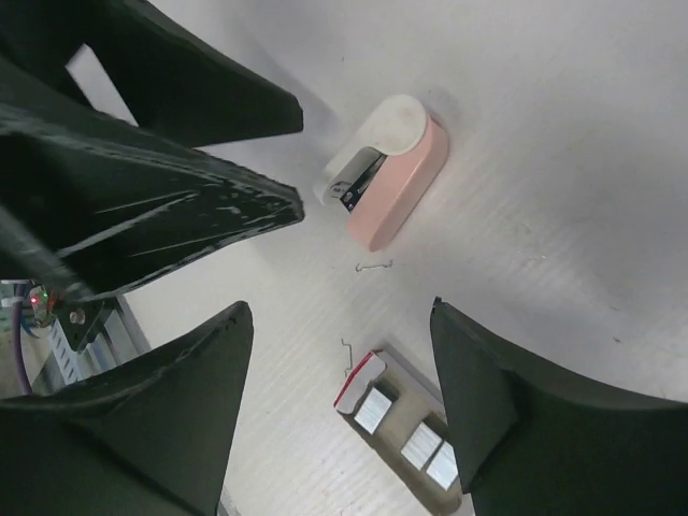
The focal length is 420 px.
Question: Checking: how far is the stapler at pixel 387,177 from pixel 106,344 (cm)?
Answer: 28.8 centimeters

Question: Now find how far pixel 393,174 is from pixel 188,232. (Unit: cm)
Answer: 8.7 centimeters

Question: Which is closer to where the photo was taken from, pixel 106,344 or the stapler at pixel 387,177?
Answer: The stapler at pixel 387,177

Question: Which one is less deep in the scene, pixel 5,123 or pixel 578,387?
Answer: Pixel 578,387

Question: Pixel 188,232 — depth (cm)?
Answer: 14.7 centimeters

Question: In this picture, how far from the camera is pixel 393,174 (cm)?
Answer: 17.9 centimeters

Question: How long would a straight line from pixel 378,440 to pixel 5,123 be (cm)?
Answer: 18.7 centimeters

